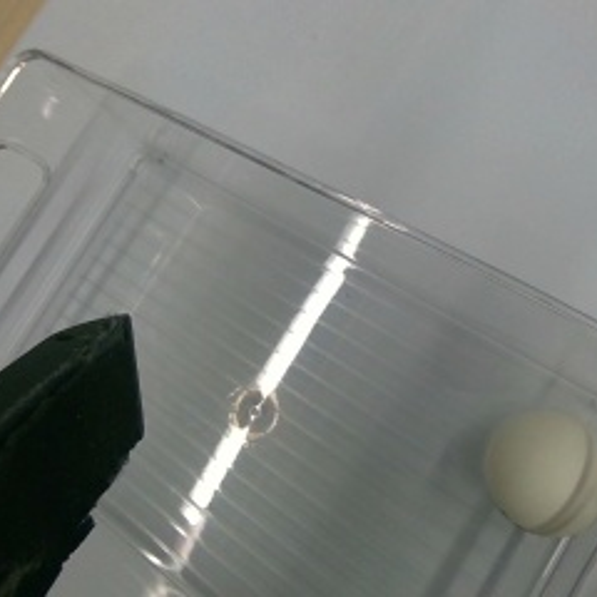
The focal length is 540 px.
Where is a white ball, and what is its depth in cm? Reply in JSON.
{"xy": [548, 471], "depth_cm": 16.6}
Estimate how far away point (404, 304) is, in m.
0.230
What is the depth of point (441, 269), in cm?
23.0
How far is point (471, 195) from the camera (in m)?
0.234
